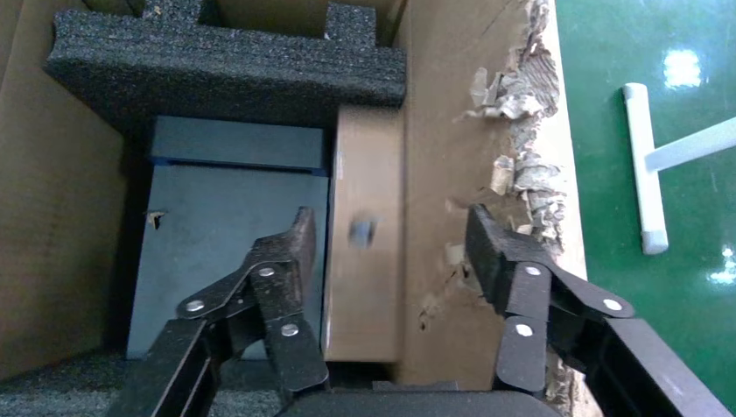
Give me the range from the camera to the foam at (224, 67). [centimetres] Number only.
29.7
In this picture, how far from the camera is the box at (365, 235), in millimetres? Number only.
317
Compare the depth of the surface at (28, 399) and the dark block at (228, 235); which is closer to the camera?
surface at (28, 399)
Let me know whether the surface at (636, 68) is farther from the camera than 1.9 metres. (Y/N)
N
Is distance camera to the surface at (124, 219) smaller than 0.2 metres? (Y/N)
N
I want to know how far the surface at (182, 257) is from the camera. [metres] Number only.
0.369
